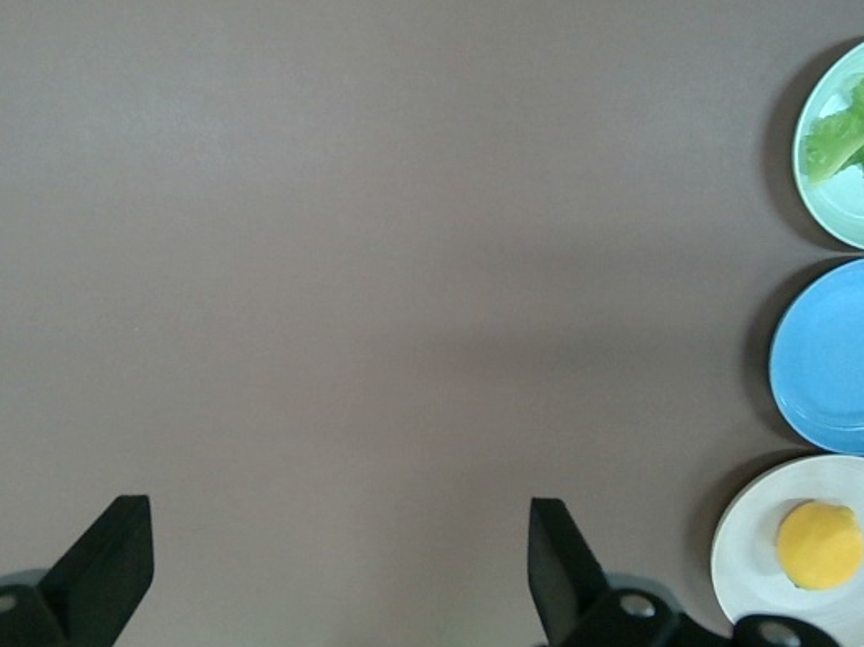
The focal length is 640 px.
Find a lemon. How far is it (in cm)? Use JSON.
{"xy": [818, 542], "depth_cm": 63.3}
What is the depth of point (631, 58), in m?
0.586
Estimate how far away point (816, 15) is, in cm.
57.8
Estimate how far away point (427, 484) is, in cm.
66.3
